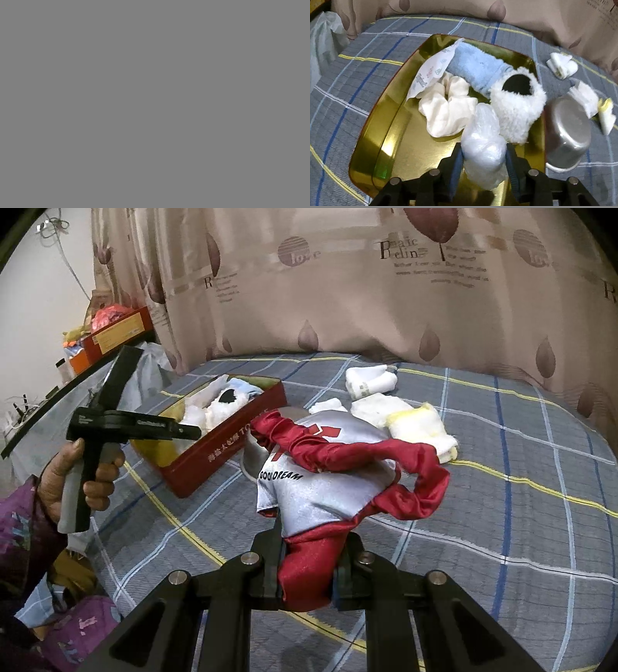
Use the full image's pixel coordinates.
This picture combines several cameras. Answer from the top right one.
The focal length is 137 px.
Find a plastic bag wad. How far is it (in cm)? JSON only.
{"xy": [483, 145], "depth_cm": 10.5}
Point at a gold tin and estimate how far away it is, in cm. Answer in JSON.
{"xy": [381, 133], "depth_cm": 12.5}
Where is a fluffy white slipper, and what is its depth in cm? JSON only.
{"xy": [516, 109], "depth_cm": 13.7}
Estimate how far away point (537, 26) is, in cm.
32.6
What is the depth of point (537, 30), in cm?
33.8
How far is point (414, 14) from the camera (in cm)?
32.2
